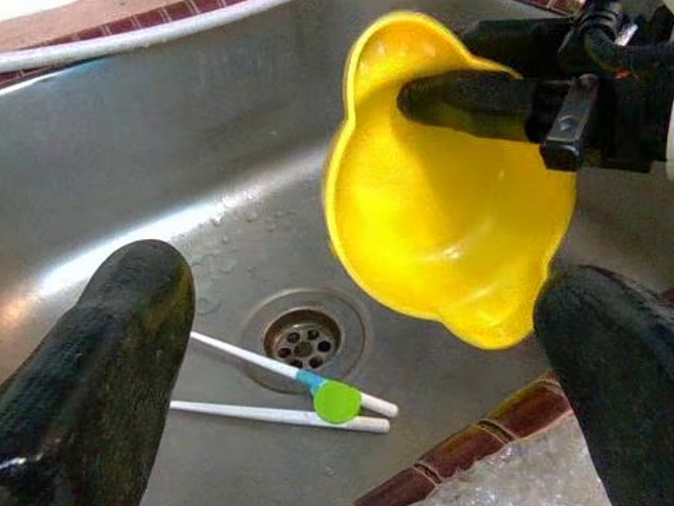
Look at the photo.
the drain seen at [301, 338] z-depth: 362 mm
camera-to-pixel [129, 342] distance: 72 mm
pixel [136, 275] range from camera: 87 mm
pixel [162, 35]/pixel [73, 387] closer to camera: pixel [73, 387]
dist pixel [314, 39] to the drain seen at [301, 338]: 211 mm
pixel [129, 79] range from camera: 346 mm
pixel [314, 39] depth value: 397 mm
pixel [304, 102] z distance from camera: 426 mm
